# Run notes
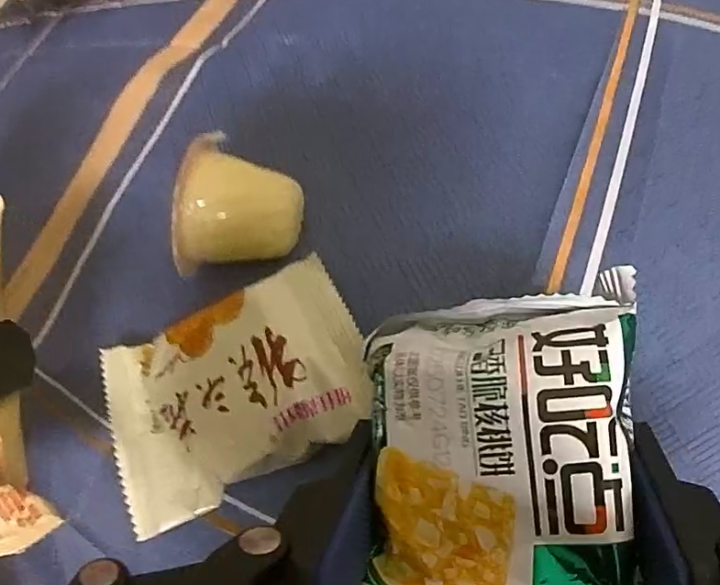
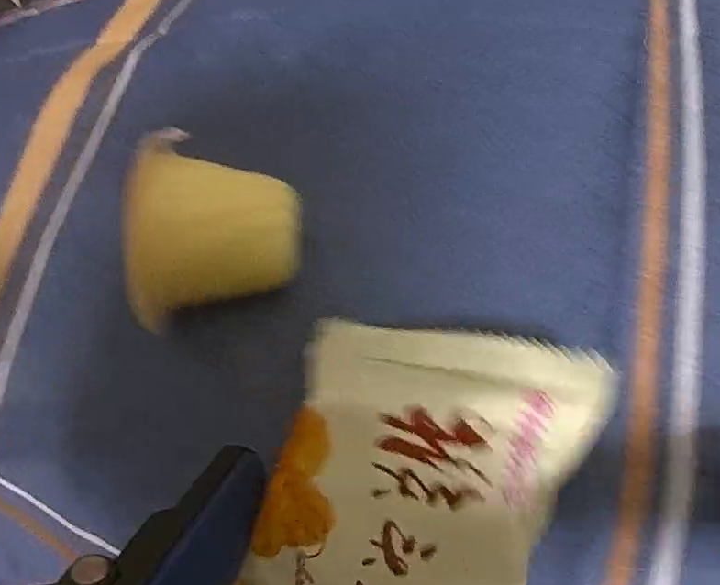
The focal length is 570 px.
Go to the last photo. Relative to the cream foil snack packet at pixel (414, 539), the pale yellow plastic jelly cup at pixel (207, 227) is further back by 3.1 cm.
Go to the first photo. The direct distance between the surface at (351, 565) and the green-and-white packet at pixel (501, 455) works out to 3.3 cm.
